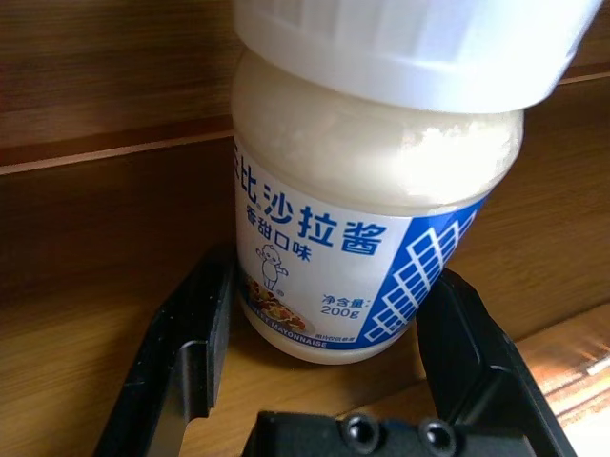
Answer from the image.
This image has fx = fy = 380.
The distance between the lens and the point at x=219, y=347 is 8 centimeters.
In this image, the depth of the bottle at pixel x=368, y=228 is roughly 6 centimeters.
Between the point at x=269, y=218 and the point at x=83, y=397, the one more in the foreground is the point at x=269, y=218.
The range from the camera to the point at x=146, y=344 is 7 centimeters.
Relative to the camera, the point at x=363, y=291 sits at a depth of 8 centimeters.
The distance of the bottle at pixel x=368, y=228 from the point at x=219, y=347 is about 4 centimeters.
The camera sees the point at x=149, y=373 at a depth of 6 centimeters.
